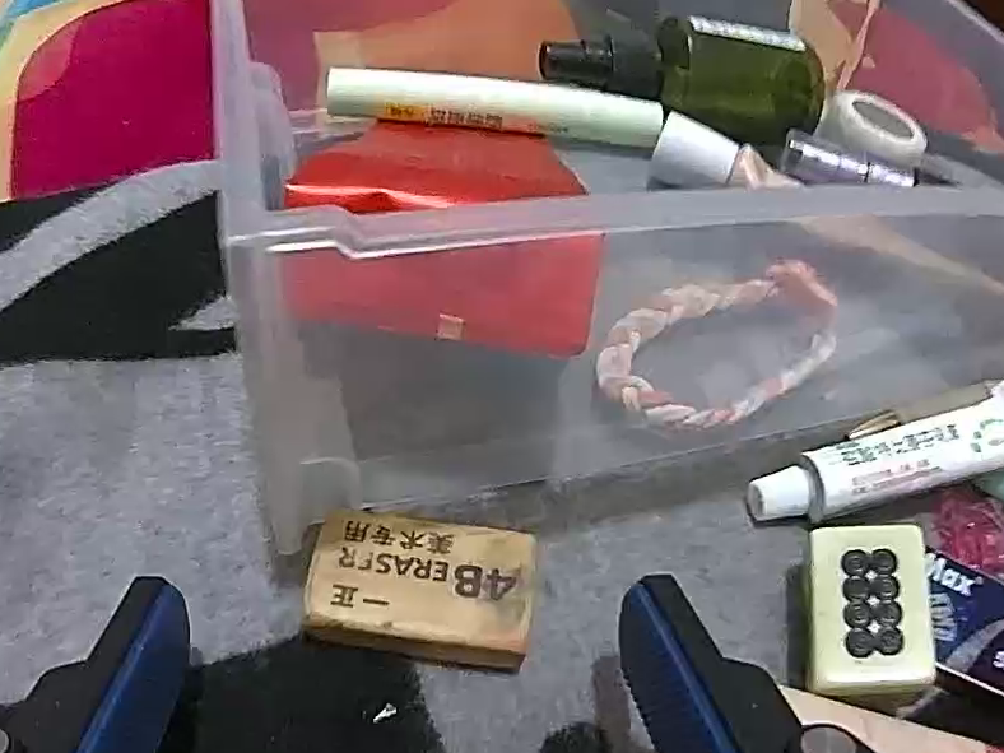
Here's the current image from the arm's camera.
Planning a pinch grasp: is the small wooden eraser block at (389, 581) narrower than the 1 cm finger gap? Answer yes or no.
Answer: No
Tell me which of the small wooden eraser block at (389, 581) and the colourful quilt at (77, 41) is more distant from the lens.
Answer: The colourful quilt
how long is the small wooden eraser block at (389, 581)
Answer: 4.0 cm
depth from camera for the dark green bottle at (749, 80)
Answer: 22.2 cm
